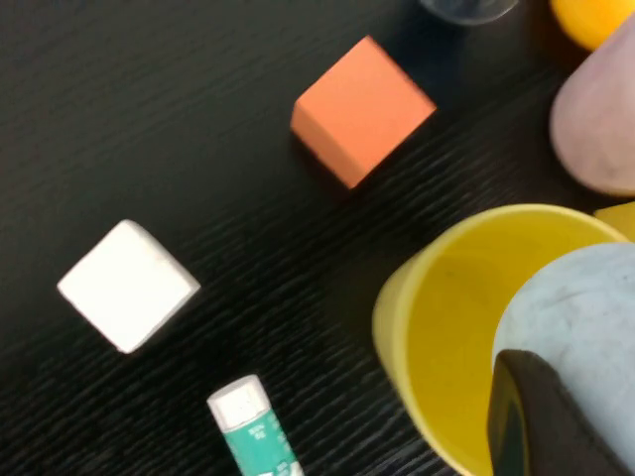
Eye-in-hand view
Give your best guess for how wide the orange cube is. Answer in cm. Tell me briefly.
The breadth of the orange cube is about 5.3 cm.
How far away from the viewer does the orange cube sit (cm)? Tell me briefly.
The orange cube lies at roughly 24.8 cm from the camera.
